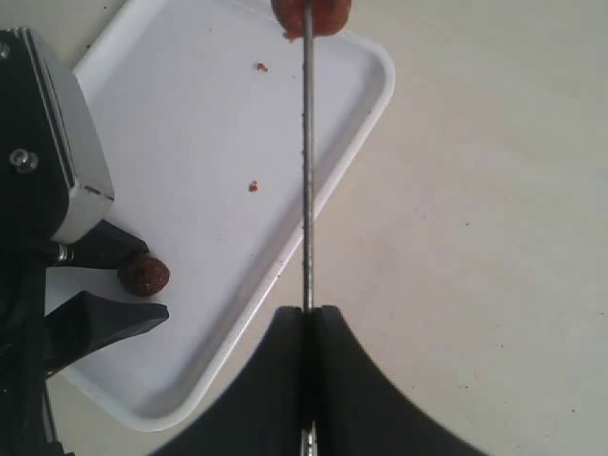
Operator: which is deeper the spot at pixel 268,408 or the spot at pixel 541,71
Robot: The spot at pixel 541,71, it's more distant.
Operator: Tell me the distance from the camera to the spot at pixel 127,370. (in m)
Robot: Its depth is about 0.273 m.
Operator: quick q: the spot at pixel 581,165 under 0.6 m from the cam? Yes or no?
Robot: Yes
